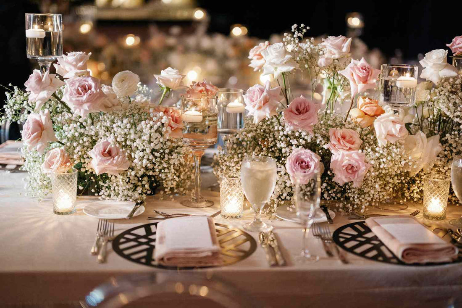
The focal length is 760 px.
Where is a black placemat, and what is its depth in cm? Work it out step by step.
Location: (145, 244)
Opposite edges: (112, 244), (256, 244)
Apparent size = 256 - 112 = 144 px
Actual size: about 37.1 cm
Depth = focal length * actual size / apparent size = 760 * 37.1 / 144 = 195.8 cm
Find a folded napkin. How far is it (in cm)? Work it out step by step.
Location: (411, 240)
Opposite edges: (366, 219), (454, 258)
Apparent size = sqrt((454 - 366)^2 + (258 - 219)^2) = 96 px
Actual size: about 24.5 cm
Depth = focal length * actual size / apparent size = 760 * 24.5 / 96 = 194.0 cm
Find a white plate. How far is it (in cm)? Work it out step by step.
Location: (294, 217)
Opposite edges: (276, 213), (335, 216)
Apparent size = sqrt((335 - 276)^2 + (216 - 213)^2) = 59 px
Actual size: about 17.1 cm
Depth = focal length * actual size / apparent size = 760 * 17.1 / 59 = 220.3 cm
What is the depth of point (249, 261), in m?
1.866
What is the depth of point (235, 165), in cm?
228.1
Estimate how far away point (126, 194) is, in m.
2.262
